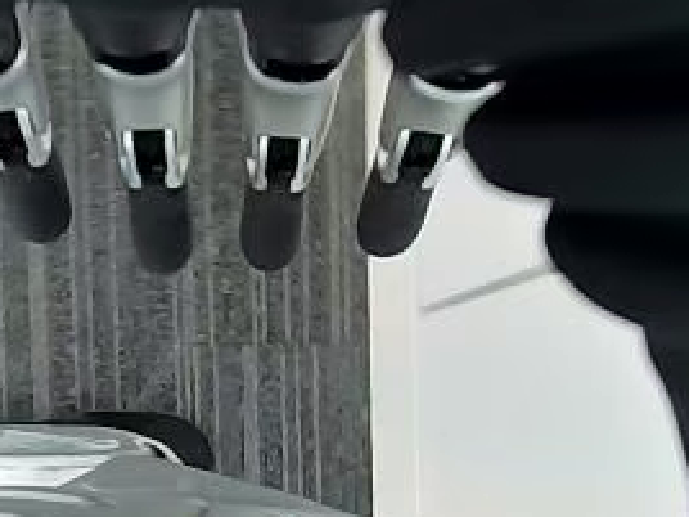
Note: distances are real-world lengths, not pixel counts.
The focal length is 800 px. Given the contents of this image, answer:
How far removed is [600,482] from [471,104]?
31.0 cm

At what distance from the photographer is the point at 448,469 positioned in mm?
528

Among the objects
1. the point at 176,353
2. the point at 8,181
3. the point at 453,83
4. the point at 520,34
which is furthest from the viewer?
the point at 176,353

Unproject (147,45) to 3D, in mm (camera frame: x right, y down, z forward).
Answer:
(-32, -34, 140)

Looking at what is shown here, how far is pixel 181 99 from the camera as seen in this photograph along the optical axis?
0.531 feet

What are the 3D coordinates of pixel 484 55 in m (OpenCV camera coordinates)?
(0.011, -0.016, 0.072)

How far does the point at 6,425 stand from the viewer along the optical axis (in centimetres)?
56.1

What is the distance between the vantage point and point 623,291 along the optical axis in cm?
7.5

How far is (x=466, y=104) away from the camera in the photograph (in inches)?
5.53

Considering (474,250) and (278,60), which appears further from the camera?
(474,250)

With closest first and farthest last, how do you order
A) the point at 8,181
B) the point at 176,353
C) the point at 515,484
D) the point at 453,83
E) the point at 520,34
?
the point at 520,34
the point at 453,83
the point at 8,181
the point at 515,484
the point at 176,353

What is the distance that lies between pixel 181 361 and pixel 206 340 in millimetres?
26

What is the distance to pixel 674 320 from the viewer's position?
0.072 metres

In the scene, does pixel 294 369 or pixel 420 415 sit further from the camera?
pixel 294 369

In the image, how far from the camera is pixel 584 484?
40.7 cm

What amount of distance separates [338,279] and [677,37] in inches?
23.31

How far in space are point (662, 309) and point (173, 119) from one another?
0.115 metres

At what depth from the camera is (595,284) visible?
7.9 cm

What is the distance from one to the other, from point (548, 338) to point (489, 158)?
38.2cm

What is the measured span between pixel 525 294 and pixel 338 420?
0.219 meters

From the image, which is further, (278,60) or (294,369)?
(294,369)

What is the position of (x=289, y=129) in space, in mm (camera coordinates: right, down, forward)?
(-11, -24, 165)

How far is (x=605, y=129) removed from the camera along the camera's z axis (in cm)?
6.8
